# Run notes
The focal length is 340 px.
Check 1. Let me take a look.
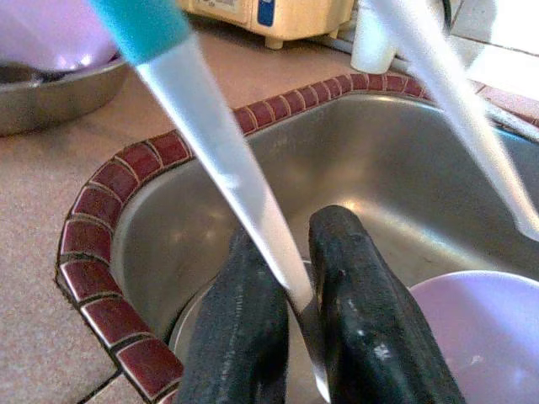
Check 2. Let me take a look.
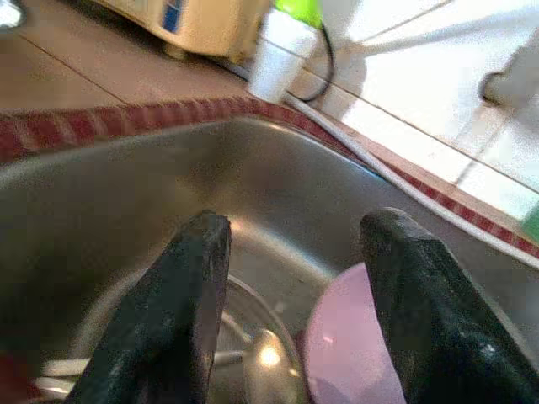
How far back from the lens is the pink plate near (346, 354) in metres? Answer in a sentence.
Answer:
It's roughly 0.251 m from the lens.
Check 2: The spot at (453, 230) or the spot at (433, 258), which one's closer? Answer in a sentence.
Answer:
The spot at (433, 258) is closer.
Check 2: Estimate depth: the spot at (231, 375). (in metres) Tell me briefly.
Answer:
Estimated at 0.226 m.
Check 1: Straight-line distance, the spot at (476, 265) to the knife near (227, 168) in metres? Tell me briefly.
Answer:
Roughly 0.354 m.
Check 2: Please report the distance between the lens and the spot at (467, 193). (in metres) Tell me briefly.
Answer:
Approximately 0.400 m.
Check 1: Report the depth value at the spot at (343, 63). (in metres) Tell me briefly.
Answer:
Depth: 0.354 m.
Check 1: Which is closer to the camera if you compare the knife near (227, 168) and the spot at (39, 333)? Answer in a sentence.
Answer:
It looks like the knife near (227, 168) is nearer.
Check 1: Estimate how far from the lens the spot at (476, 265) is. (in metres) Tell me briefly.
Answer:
Roughly 0.331 m.
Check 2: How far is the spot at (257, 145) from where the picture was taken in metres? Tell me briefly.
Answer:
Estimated at 0.345 m.
